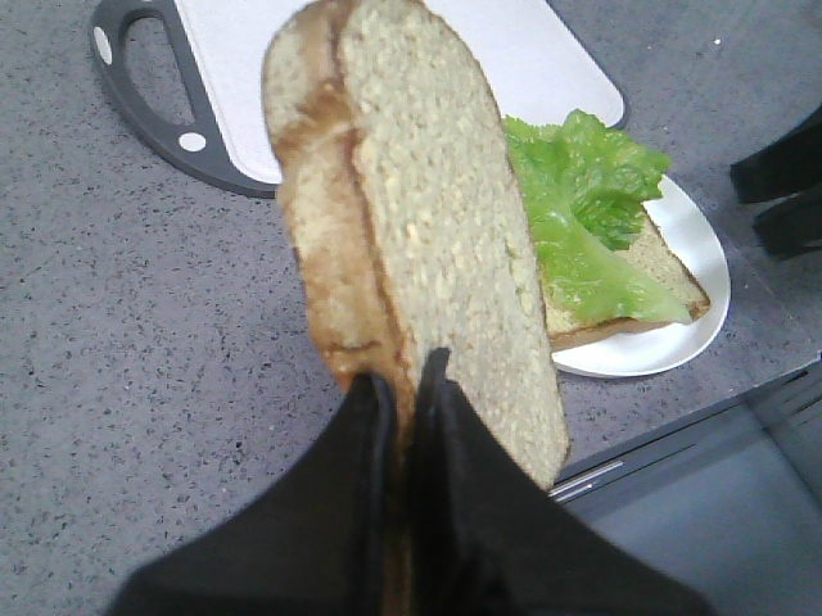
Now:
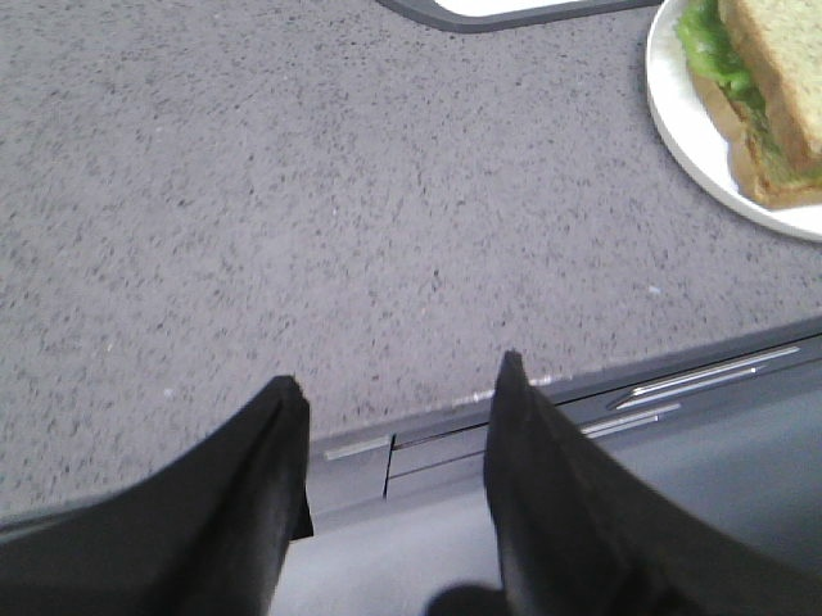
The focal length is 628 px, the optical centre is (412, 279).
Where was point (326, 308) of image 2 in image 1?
[112, 499]
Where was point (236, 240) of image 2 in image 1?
[9, 430]
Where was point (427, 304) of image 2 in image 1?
[228, 482]
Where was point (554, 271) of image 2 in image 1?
hidden
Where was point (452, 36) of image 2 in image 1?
[258, 201]
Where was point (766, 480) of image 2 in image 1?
hidden
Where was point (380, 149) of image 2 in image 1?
[181, 316]
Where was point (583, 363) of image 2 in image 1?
hidden
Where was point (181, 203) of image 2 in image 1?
out of view
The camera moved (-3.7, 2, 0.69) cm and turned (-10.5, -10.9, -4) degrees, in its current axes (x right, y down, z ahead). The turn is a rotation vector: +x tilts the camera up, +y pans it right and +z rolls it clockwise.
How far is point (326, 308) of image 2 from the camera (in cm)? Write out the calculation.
In image 1: (112, 499)
Lens distortion: small
With the camera's turn undone = (112, 499) rotated by (10.5, 10.9, 4) degrees = (248, 351)
Parallax in x = 248 − 326 = -78 px
Pixels from centre = 248 − 412 = -164 px
Depth = (focal length × move right − pixels from centre × move ahead) / parallax = (628 × (-3.7) − (-164) × 0.69) / (-78) = (-2323.6 − (-113.16)) / (-78) = -2210.44 / (-78) = 28.3 cm
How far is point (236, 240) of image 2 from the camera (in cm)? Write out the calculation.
In image 1: (9, 430)
Lens distortion: small
With the camera's turn undone = (9, 430) rotated by (10.5, 10.9, 4) degrees = (163, 282)
Parallax in x = 163 − 236 = -73 px
Pixels from centre = 163 − 412 = -249 px
Depth = (focal length × move right − pixels from centre × move ahead) / parallax = (628 × (-3.7) − (-249) × 0.69) / (-73) = (-2323.6 − (-171.81)) / (-73) = -2151.79 / (-73) = 29.5 cm
